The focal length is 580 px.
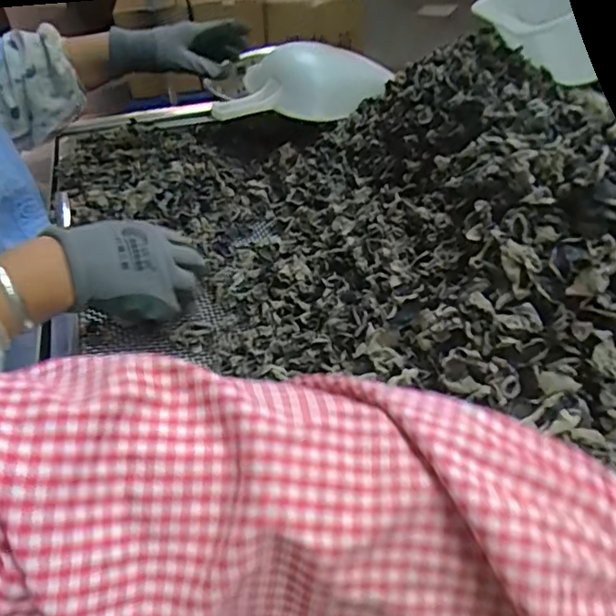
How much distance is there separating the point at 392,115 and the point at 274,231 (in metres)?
0.189

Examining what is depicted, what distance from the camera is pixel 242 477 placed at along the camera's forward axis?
207mm

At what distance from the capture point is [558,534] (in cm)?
19.6

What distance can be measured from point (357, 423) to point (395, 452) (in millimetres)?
18

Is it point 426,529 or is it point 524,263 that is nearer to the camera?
point 426,529

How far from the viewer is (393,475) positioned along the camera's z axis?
0.213m

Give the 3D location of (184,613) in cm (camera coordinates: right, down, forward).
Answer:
(-4.4, 10.8, 20.5)

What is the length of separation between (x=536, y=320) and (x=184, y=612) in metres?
0.234

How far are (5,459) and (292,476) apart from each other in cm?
9.4

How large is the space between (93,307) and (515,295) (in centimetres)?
34.3

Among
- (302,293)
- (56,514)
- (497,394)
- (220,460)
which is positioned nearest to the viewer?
(56,514)

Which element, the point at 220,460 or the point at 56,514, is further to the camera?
the point at 220,460

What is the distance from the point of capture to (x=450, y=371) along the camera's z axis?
1.107 feet

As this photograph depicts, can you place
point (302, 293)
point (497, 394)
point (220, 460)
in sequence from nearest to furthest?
point (220, 460) < point (497, 394) < point (302, 293)

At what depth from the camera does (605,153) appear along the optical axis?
0.355m

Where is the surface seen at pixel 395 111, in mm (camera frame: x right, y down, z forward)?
(95, -212, 628)

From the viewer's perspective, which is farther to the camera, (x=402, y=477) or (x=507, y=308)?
(x=507, y=308)

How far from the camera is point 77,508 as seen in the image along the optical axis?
197mm

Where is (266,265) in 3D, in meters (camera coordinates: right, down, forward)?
(-0.046, -0.047, 0.643)

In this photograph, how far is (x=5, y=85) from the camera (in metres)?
0.832

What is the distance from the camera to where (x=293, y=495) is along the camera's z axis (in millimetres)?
202

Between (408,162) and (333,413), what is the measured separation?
40.3cm

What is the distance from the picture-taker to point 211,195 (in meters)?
0.718
